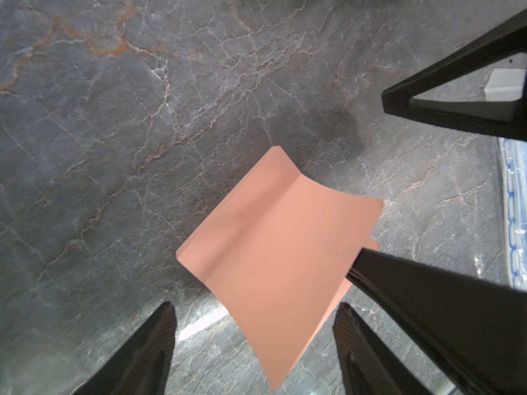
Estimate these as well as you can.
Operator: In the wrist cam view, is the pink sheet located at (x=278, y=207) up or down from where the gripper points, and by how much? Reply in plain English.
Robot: Viewed through the wrist-mounted camera, the pink sheet located at (x=278, y=207) is displaced vertically from the gripper's boresight by 15 millimeters up.
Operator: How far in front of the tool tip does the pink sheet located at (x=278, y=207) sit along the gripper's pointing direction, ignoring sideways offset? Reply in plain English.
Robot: Moving straight along its axis, the tool tip reaches the level of the pink sheet located at (x=278, y=207) after 53 millimeters.
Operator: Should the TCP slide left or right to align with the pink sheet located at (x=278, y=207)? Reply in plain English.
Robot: The lateral correction needed for the pink sheet located at (x=278, y=207) is to the right.
